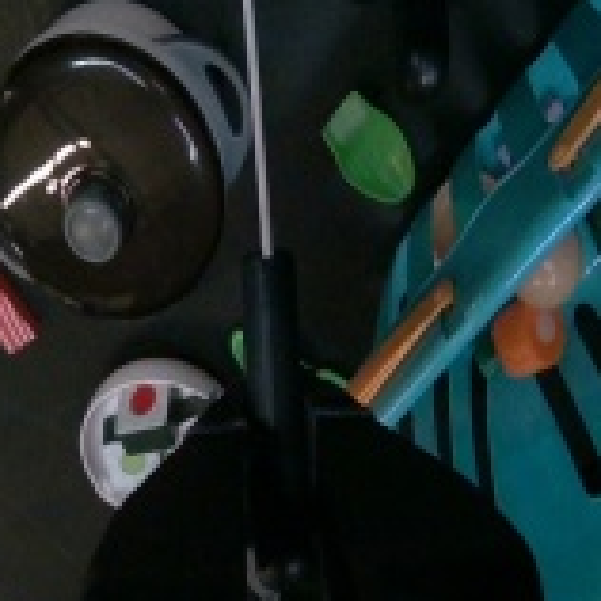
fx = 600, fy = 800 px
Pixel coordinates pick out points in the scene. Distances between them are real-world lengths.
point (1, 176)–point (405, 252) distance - 20.5 cm
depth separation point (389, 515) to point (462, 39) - 22.2 cm
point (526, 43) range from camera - 30.9 cm
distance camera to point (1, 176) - 26.2 cm
